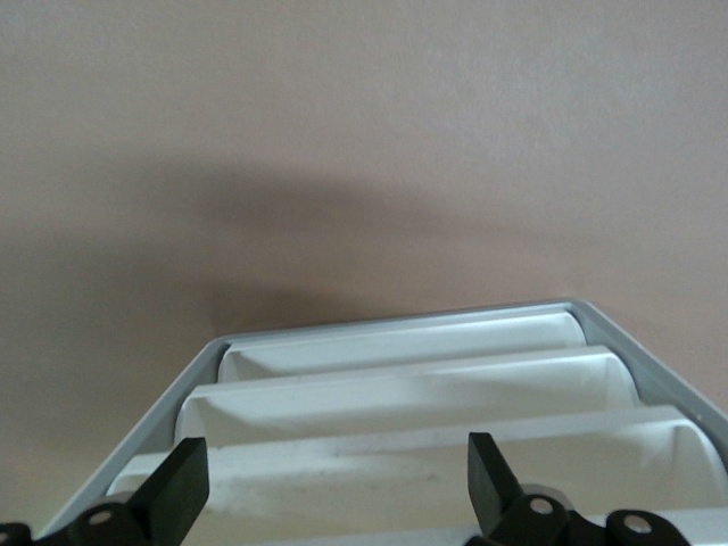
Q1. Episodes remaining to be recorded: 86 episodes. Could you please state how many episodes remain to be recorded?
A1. There are 86 episodes remaining to be recorded.

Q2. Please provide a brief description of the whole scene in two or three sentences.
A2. A white plastic object with parallel raised dividers and a grey rim rests against a plain beige surface. Two black gripper fingers extend into view from the bottom of the image, one on each side. A soft shadow falls across the beige surface beyond the rim.

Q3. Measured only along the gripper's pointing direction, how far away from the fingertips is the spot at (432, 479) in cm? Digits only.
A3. 2.3

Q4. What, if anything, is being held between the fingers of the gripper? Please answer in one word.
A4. Nothing

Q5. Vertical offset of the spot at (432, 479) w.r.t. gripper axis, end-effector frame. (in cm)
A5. 2.7 down

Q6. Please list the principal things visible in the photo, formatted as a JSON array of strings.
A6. ["black gripper fingers", "white slatted plastic object with a grey rim", "beige surface"]

